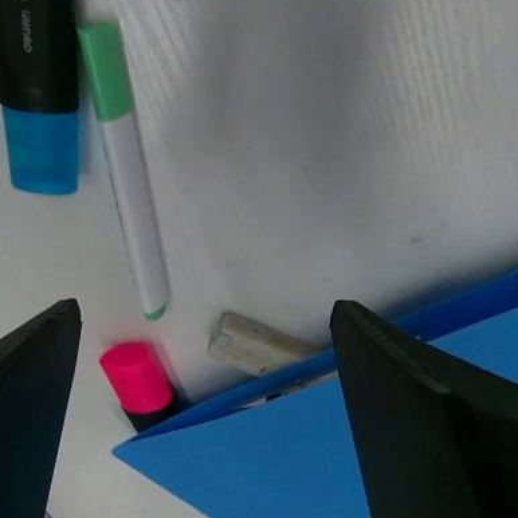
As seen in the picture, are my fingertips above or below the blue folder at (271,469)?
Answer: In the picture, the fingertips are above the blue folder at (271,469).
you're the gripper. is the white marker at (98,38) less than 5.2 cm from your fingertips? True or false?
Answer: false
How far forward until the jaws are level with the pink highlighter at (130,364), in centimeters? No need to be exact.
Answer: Roughly 3 cm.
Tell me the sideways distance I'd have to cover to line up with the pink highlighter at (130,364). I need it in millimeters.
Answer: Approximately 34 mm left.
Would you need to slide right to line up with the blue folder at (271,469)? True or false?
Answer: true
